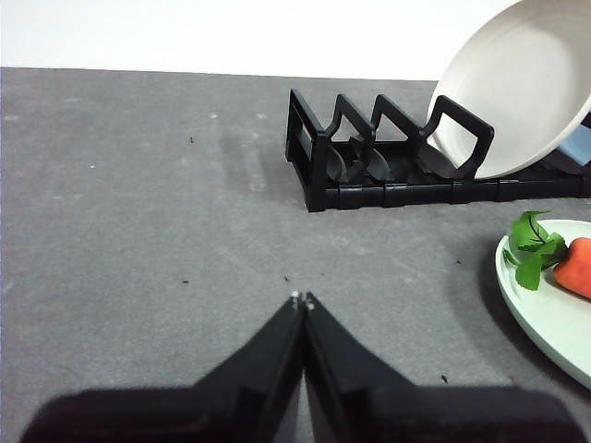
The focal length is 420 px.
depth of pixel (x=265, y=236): 353 millimeters
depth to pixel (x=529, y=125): 413 millimeters
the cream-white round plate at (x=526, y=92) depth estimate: 430 millimeters
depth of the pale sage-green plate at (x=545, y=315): 302 millimeters
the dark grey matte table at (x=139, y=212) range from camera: 362 millimeters
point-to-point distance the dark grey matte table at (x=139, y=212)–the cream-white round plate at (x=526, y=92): 395 millimeters
